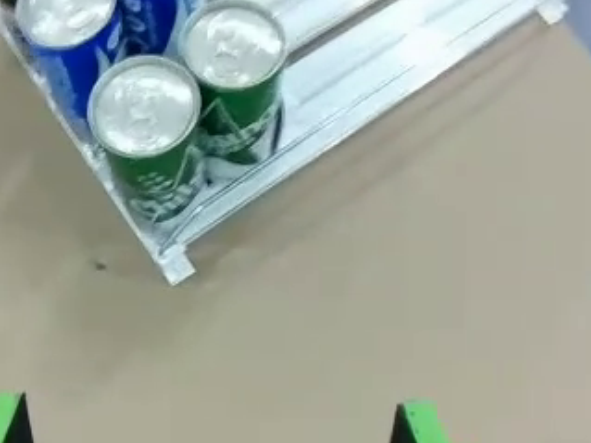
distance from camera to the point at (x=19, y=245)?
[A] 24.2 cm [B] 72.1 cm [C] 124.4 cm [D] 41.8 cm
D
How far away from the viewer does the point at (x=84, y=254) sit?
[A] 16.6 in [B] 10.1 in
A
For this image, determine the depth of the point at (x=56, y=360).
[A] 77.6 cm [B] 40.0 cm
B
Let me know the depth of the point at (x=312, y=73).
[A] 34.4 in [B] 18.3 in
B
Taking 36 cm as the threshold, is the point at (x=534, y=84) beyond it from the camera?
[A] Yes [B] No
A
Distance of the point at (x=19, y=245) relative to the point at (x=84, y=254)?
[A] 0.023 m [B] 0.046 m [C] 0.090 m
B
